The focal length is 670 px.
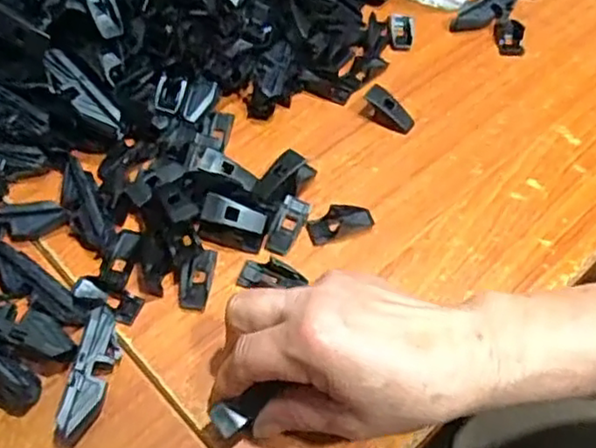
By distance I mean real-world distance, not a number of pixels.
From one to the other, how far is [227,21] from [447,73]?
0.177m

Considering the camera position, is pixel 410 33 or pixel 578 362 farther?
pixel 410 33

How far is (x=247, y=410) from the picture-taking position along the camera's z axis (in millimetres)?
346

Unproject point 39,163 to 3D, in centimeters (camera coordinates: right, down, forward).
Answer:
(-17.5, -4.1, 45.3)

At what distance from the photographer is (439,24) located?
571 mm

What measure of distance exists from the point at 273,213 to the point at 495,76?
0.225m

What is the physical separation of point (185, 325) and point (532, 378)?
19.4 centimetres

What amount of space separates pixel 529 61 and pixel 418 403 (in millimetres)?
346

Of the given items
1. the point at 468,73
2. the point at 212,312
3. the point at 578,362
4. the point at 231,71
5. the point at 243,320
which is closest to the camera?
the point at 578,362

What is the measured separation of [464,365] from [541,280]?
0.473 feet

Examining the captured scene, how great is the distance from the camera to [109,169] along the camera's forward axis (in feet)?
1.506

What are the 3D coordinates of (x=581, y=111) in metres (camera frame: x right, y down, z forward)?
(0.214, -0.085, 0.511)

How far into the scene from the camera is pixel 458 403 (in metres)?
0.302

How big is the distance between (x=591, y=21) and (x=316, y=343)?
0.435m

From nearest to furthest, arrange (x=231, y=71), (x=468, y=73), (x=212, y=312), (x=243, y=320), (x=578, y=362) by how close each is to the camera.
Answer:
(x=578, y=362)
(x=243, y=320)
(x=212, y=312)
(x=231, y=71)
(x=468, y=73)

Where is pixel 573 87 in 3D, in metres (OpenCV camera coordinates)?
(0.215, -0.106, 0.527)

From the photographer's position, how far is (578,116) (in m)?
0.508

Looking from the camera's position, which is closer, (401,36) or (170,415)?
(170,415)

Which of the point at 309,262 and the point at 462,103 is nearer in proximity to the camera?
the point at 309,262

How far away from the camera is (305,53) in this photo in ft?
1.709

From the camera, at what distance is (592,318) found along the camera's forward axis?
31.6cm

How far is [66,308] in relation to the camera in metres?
0.383

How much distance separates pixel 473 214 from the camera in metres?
0.450
